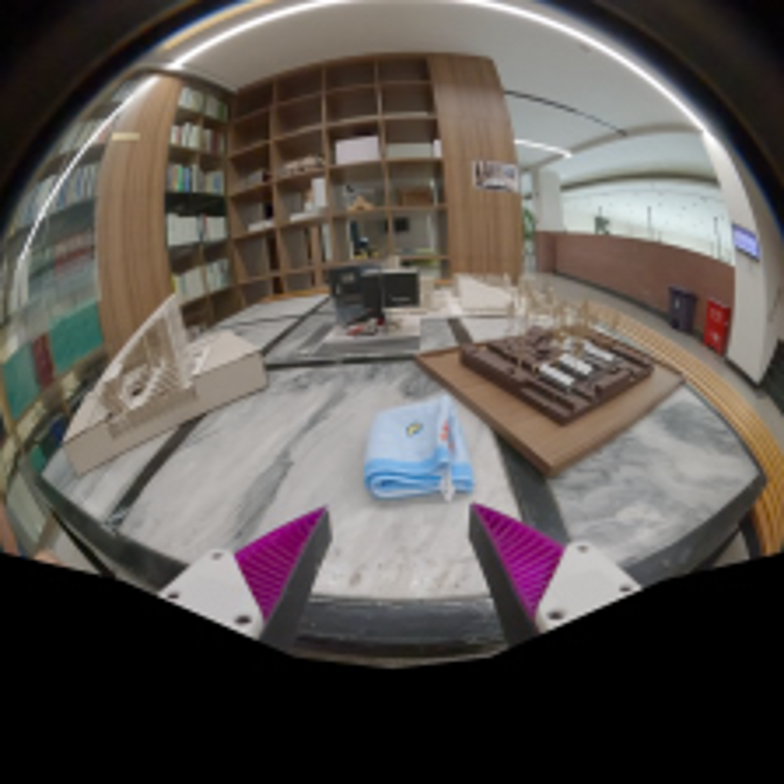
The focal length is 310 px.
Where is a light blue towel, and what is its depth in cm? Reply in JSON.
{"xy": [421, 446], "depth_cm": 37.1}
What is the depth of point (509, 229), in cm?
238.7
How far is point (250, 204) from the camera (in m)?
2.785
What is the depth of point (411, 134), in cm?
231.8
